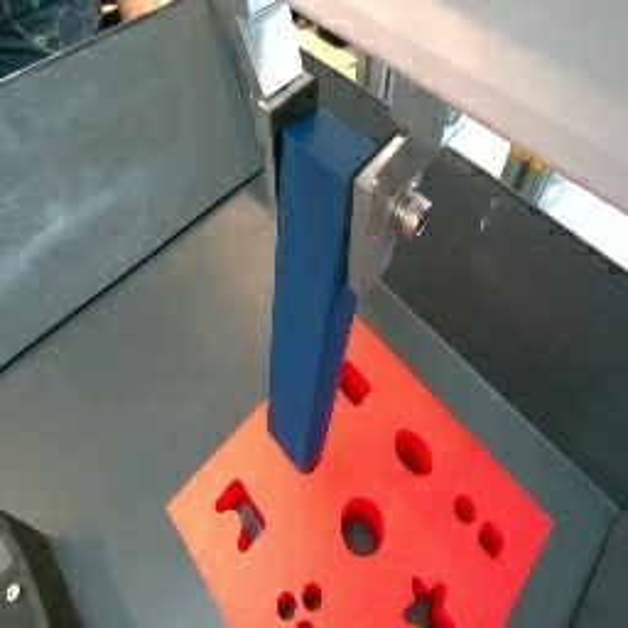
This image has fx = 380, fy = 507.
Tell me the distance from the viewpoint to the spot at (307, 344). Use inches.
6 inches.
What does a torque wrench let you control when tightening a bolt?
The amount of torque applied.
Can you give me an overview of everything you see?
I see a long blue block held between two metal jaws, above a red panel with holes of various shapes. The panel lies in a dark grey bin with raised sides. Part of a person in dark clothing is visible at the top left.
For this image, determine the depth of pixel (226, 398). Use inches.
17 inches.
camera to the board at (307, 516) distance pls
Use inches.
12 inches.
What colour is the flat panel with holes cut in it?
The panel with holes is red.
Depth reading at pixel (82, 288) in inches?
19 inches.
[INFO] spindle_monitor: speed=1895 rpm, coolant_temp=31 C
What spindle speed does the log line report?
1895 rpm
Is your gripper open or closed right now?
My gripper is closed around a long block, with its jaws held apart by the block's width.
